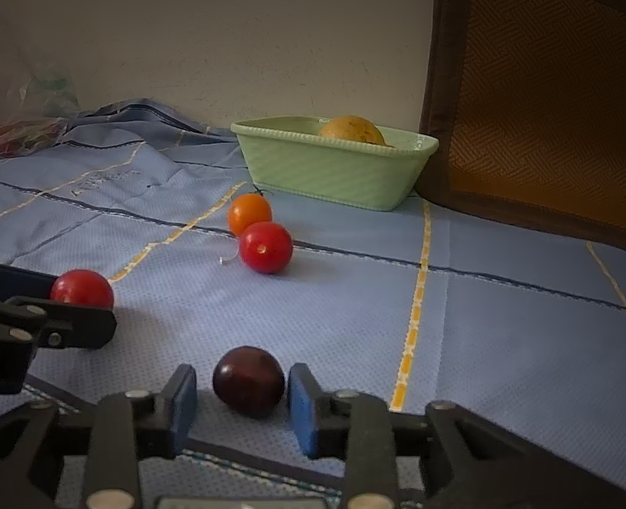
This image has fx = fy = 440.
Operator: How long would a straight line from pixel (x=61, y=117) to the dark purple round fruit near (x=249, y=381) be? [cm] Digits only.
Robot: 51.0
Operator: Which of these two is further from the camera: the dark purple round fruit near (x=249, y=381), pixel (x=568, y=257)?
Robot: pixel (x=568, y=257)
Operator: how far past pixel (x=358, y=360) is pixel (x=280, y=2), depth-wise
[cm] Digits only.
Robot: 26.7
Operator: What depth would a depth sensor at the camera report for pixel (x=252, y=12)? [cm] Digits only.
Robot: 45.8
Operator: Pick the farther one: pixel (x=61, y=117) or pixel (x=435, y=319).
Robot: pixel (x=61, y=117)
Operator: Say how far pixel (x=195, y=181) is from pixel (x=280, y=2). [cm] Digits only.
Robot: 25.3
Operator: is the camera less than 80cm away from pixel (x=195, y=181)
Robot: yes
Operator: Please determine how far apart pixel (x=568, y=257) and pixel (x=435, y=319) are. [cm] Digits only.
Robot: 17.0
